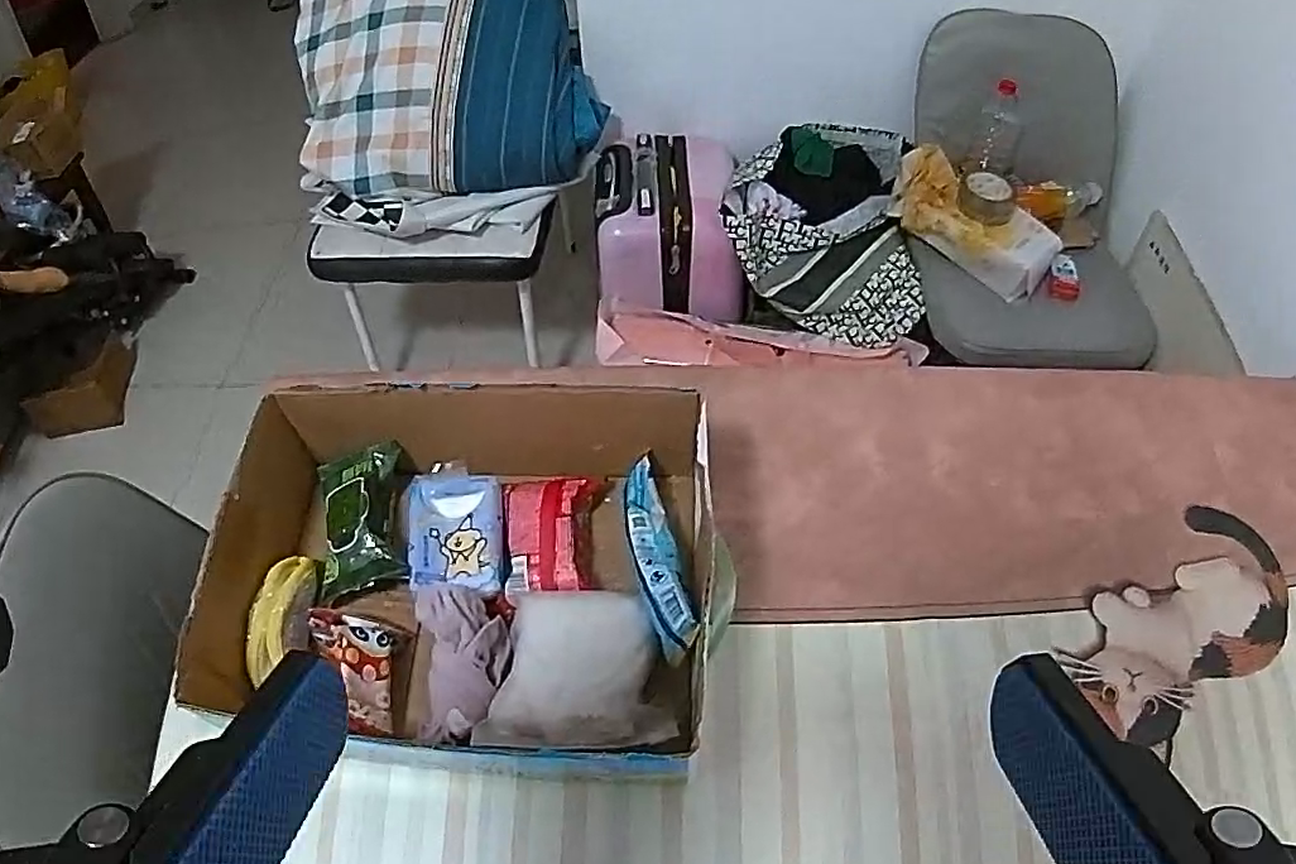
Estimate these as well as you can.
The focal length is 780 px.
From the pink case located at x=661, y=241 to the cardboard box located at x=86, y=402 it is 1.46 metres.
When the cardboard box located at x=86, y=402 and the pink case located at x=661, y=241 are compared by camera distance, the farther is the cardboard box.
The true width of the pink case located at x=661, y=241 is 0.19 metres.
